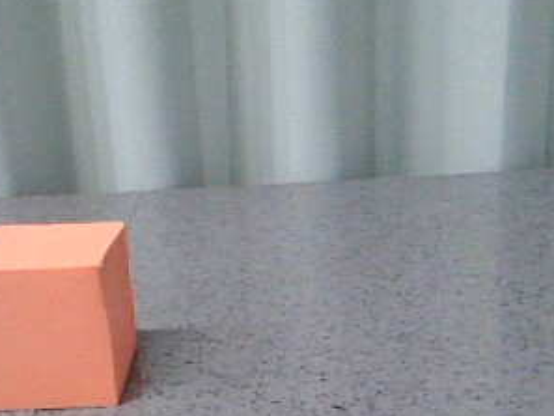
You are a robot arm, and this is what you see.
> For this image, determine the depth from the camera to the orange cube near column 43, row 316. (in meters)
0.359 meters
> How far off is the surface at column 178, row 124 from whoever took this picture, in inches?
27.6 inches
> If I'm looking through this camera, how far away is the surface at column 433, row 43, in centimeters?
68.2 centimeters
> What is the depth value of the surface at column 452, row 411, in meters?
0.353 meters
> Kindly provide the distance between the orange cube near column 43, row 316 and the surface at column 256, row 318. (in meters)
0.125 meters
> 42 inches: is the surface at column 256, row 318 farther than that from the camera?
Nope
